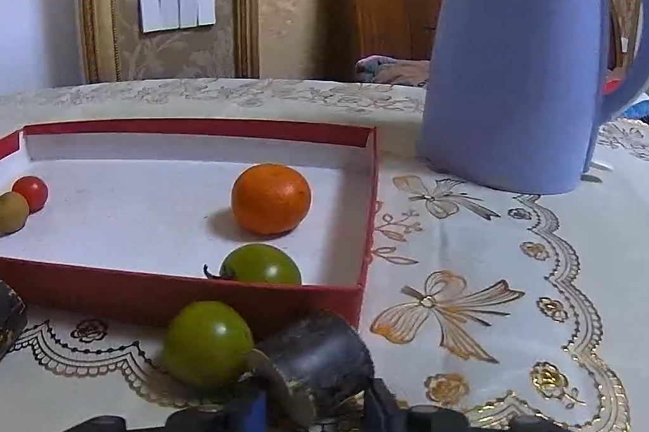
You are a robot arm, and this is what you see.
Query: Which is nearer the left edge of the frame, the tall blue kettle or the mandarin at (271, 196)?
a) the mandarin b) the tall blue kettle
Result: a) the mandarin
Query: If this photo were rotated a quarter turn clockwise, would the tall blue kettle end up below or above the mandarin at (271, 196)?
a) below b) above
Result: a) below
